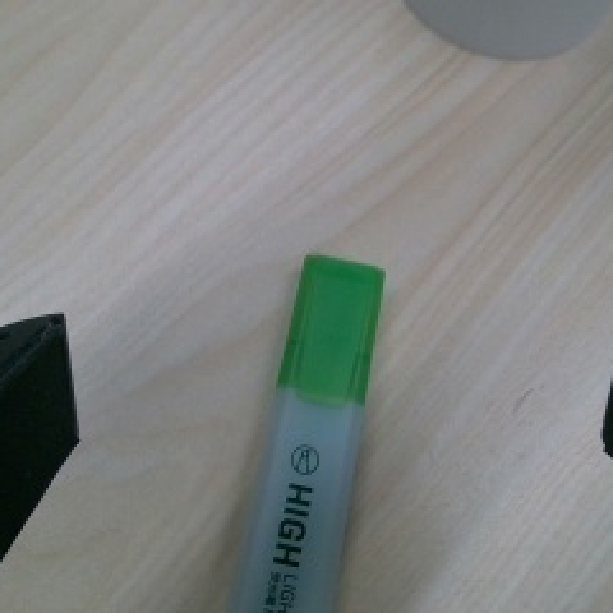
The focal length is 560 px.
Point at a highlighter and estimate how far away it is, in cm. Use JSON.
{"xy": [317, 448], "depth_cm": 13.9}
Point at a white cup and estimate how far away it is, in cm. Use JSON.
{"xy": [512, 24], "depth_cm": 18.8}
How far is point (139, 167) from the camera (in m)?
0.181
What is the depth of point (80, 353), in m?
0.161
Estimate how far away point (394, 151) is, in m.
0.185
